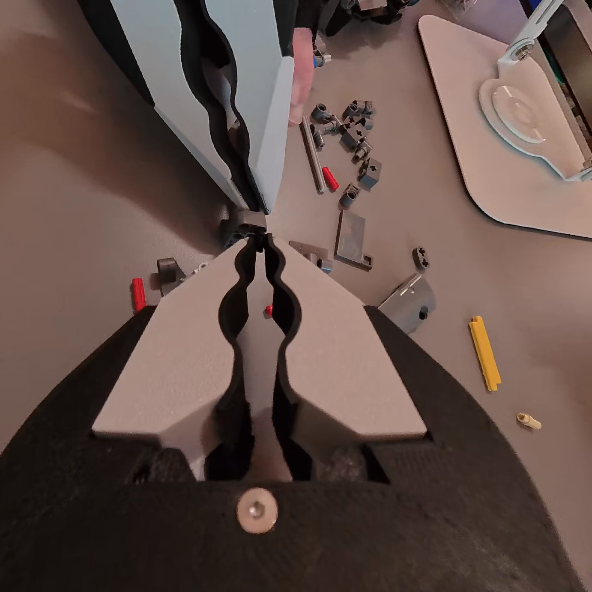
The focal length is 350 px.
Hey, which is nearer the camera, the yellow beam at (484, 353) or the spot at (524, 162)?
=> the yellow beam at (484, 353)
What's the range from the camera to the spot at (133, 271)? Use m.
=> around 0.15 m
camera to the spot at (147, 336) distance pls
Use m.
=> around 0.08 m
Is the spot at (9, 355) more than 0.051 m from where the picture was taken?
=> yes
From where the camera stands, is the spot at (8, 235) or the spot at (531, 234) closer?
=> the spot at (8, 235)
